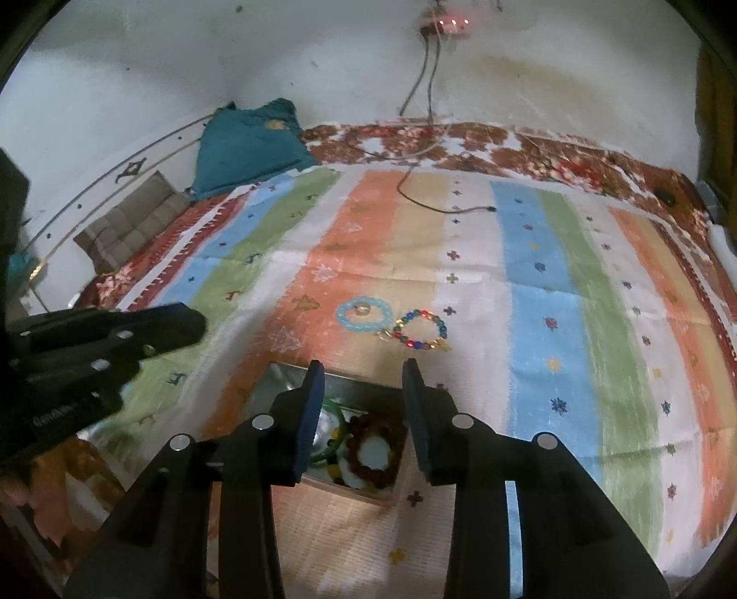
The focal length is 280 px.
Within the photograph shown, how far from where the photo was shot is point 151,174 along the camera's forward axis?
703mm

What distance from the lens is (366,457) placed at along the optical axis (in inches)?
9.19

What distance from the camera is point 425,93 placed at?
786mm

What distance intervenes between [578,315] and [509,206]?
0.984 feet

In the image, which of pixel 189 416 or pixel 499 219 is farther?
pixel 499 219

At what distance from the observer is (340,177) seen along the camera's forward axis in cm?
67.5

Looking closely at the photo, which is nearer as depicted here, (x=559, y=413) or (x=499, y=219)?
(x=559, y=413)

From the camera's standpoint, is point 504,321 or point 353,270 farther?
point 353,270

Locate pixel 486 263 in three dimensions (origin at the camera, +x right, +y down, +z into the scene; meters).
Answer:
(0.179, -0.057, 0.399)

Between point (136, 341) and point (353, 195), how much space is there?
1.867 ft

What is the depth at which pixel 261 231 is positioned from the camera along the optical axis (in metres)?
0.541

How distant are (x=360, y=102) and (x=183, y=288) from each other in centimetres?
90.4

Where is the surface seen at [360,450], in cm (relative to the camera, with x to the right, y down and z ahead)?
(-0.6, 13.8, 23.9)

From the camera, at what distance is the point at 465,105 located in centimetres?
77.2

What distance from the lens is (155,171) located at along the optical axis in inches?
28.30

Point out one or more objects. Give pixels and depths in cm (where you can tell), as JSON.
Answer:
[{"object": "multicoloured bead bracelet", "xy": [422, 330]}, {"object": "light blue bracelet", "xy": [364, 314]}, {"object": "small open box", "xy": [277, 378], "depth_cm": 25.7}, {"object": "red bead bracelet", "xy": [376, 449]}]

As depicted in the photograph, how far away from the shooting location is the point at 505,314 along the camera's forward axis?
32.6 cm

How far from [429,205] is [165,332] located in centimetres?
52.5
